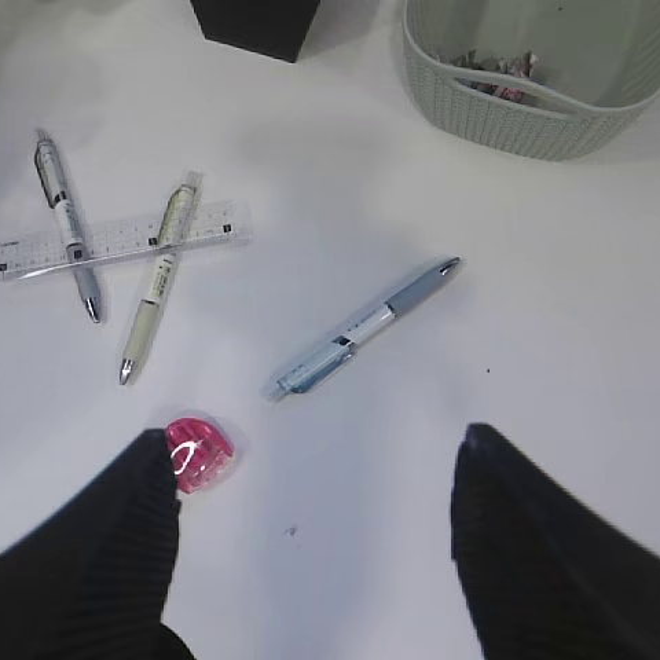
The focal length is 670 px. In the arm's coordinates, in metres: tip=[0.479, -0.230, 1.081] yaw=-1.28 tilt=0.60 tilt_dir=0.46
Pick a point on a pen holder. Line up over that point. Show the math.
Pen holder: pixel (268, 28)
Spot straight below the gripper: (353, 423)
Offset right in the picture ≈ -0.052 m
Offset up in the picture ≈ 0.261 m
Picture right, in the arm's axes = (cos(yaw), sin(yaw)) = (cos(-1.28), sin(-1.28)) = (0.287, -0.958)
Picture up, in the arm's axes = (-sin(yaw), cos(yaw)) = (0.958, 0.287)
Move = offset right × picture right + offset up × picture up = -0.052 × (0.287, -0.958) + 0.261 × (0.958, 0.287) = (0.235, 0.125) m
Goal = tip + move = (0.479, -0.230) + (0.235, 0.125) = (0.714, -0.105) m
Distance to move = √(0.235² + 0.125²) = 0.266 m
Lined up before moving (within 0.02 m)? 0.266 ≥ 0.02, so no
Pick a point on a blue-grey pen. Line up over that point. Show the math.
Blue-grey pen: pixel (336, 354)
Spot straight below the gripper: (353, 423)
Offset right in the picture ≈ -0.010 m
Offset up in the picture ≈ 0.041 m
Picture right, in the arm's axes = (cos(yaw), sin(yaw)) = (cos(-1.28), sin(-1.28)) = (0.287, -0.958)
Picture up, in the arm's axes = (-sin(yaw), cos(yaw)) = (0.958, 0.287)
Move = offset right × picture right + offset up × picture up = -0.010 × (0.287, -0.958) + 0.041 × (0.958, 0.287) = (0.036, 0.021) m
Goal = tip + move = (0.479, -0.230) + (0.036, 0.021) = (0.515, -0.209) m
Distance to move = √(0.036² + 0.021²) = 0.042 m
Lined up before moving (within 0.02 m)? 0.042 ≥ 0.02, so no
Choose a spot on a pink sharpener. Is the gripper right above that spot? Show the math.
Pink sharpener: pixel (201, 453)
Spot straight below the gripper: (353, 423)
Offset right in the picture ≈ -0.090 m
Offset up in the picture ≈ -0.017 m
Picture right, in the arm's axes = (cos(yaw), sin(yaw)) = (cos(-1.28), sin(-1.28)) = (0.287, -0.958)
Picture up, in the arm's axes = (-sin(yaw), cos(yaw)) = (0.958, 0.287)
Move = offset right × picture right + offset up × picture up = -0.090 × (0.287, -0.958) + (-0.017) × (0.958, 0.287) = (-0.042, 0.081) m
Goal = tip + move = (0.479, -0.230) + (-0.042, 0.081) = (0.437, -0.149) m
Distance to move = √((-0.042)² + 0.081²) = 0.091 m
Lined up (within 0.02 m)? 0.091 ≥ 0.02, so no
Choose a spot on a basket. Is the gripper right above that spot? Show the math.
Basket: pixel (608, 54)
Spot straight below the gripper: (353, 423)
Offset right in the picture ≈ 0.174 m
Offset up in the picture ≈ 0.242 m
Picture right, in the arm's axes = (cos(yaw), sin(yaw)) = (cos(-1.28), sin(-1.28)) = (0.287, -0.958)
Picture up, in the arm's axes = (-sin(yaw), cos(yaw)) = (0.958, 0.287)
Move = offset right × picture right + offset up × picture up = 0.174 × (0.287, -0.958) + 0.242 × (0.958, 0.287) = (0.282, -0.097) m
Goal = tip + move = (0.479, -0.230) + (0.282, -0.097) = (0.761, -0.327) m
Distance to move = √(0.282² + (-0.097)²) = 0.298 m
Lined up (within 0.02 m)? 0.298 ≥ 0.02, so no
